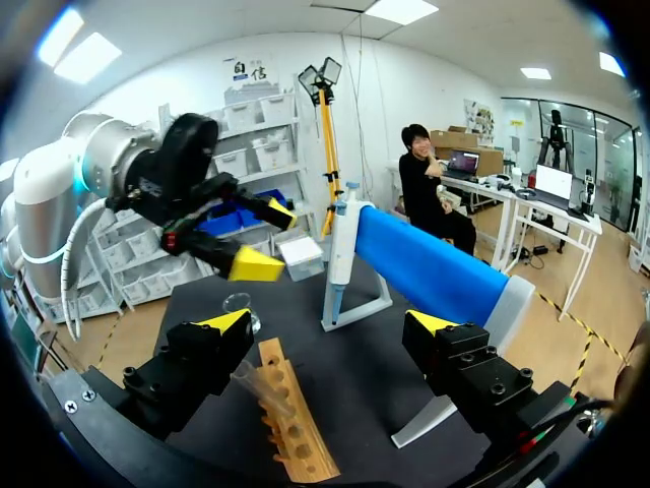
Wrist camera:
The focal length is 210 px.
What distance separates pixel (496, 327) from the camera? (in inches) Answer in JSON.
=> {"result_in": 4.0}
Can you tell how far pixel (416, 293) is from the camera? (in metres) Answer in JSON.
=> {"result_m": 0.187}
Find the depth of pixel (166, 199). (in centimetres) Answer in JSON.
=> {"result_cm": 15.1}
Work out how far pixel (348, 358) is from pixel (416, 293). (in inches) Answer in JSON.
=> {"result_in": 9.6}
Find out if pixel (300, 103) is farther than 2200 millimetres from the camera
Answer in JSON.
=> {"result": false}
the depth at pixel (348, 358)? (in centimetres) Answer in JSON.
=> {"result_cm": 35.4}
